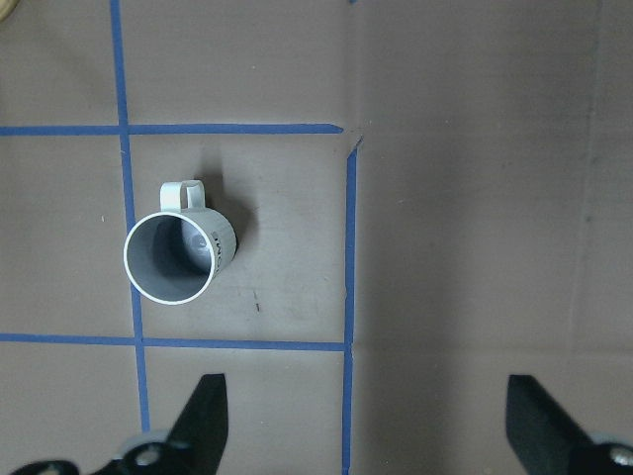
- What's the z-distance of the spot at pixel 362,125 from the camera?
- 46.6 cm
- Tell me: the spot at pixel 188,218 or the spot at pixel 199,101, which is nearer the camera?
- The spot at pixel 188,218
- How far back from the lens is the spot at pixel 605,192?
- 46.7 cm
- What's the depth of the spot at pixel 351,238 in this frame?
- 48.6 cm
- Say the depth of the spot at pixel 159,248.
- 45.4 cm
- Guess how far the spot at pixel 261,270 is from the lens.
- 49.6 cm
